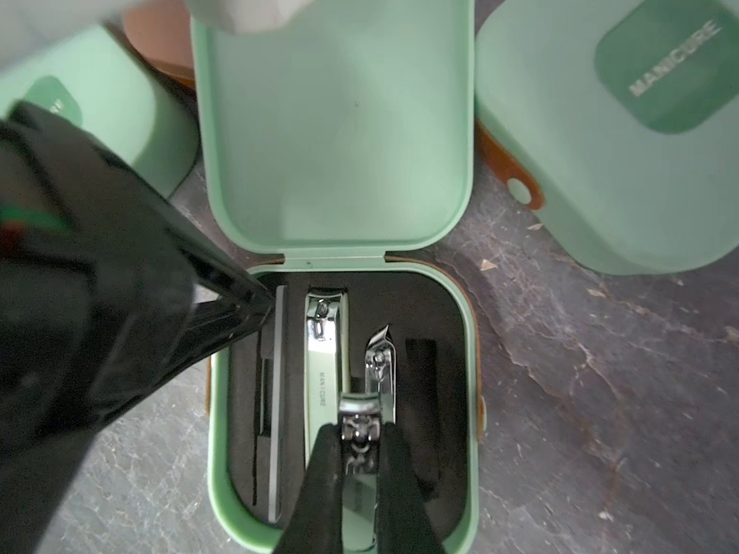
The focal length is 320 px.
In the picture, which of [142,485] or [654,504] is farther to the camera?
[142,485]

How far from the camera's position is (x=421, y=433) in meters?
0.13

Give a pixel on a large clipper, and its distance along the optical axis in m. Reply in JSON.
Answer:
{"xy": [325, 357], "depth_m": 0.134}

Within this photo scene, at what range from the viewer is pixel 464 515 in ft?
0.41

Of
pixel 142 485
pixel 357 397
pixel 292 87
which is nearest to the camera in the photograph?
pixel 357 397

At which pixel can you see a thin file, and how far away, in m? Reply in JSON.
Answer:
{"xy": [277, 396], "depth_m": 0.137}

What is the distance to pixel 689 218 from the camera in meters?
0.10

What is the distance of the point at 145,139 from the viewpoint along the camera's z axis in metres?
0.14

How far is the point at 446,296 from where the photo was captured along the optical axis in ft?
0.43

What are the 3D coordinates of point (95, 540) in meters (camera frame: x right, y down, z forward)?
(-0.139, 0.125, 0.161)

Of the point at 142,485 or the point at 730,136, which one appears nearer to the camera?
the point at 730,136

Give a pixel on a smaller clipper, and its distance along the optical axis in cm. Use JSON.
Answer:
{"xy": [379, 362], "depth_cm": 13.5}

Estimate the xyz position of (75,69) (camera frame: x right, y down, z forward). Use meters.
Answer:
(-0.138, -0.090, 0.144)

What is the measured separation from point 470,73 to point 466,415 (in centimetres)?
12.0

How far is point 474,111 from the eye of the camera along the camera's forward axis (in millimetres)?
120

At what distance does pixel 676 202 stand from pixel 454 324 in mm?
80

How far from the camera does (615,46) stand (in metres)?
0.11

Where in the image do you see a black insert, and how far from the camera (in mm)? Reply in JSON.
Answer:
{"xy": [426, 387], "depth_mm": 132}

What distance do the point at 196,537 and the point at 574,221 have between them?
0.21 meters

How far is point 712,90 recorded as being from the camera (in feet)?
0.34

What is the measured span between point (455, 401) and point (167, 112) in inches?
6.86
